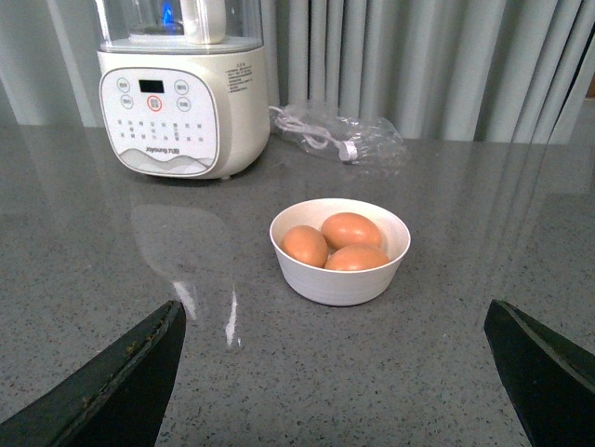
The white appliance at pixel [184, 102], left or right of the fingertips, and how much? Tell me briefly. 14.3 centimetres to the left, more or less.
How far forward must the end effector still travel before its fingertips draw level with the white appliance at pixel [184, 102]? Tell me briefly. Approximately 37.1 centimetres.
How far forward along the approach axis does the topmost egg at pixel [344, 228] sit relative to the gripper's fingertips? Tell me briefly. That'd be 21.5 centimetres.
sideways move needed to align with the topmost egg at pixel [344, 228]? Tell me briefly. 3.3 centimetres to the right or so.
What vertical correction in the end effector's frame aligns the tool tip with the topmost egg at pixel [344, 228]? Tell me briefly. It's 9.9 centimetres down.
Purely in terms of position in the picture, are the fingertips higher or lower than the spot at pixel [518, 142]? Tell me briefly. The fingertips are lower in the picture.
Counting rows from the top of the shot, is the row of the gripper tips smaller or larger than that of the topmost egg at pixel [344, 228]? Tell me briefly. The row number is larger for the gripper tips.
